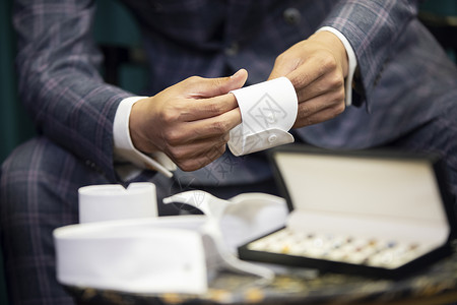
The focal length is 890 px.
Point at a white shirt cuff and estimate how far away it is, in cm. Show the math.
Pixel: (128, 145)
Edges: (116, 111), (167, 176)
Size in the image = sqrt((167 - 116)^2 + (176 - 111)^2) = 83 px
Real size: about 9.0 cm
Distance = focal length * real size / size in the image = 890 * 9.0 / 83 = 96.5 cm
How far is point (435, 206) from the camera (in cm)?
97.3
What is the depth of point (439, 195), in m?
0.946
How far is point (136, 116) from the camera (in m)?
0.934
